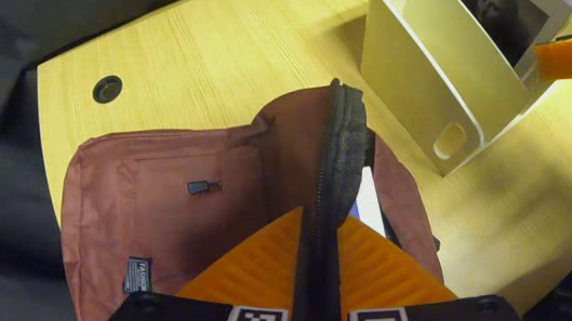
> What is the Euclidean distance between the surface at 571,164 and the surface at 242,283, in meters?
0.554 m
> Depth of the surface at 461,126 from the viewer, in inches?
12.9 in
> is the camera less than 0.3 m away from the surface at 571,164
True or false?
False
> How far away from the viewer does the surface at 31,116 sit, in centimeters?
52.7 cm
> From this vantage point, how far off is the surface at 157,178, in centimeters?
36.5 cm
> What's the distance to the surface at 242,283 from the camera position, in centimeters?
10.0 cm
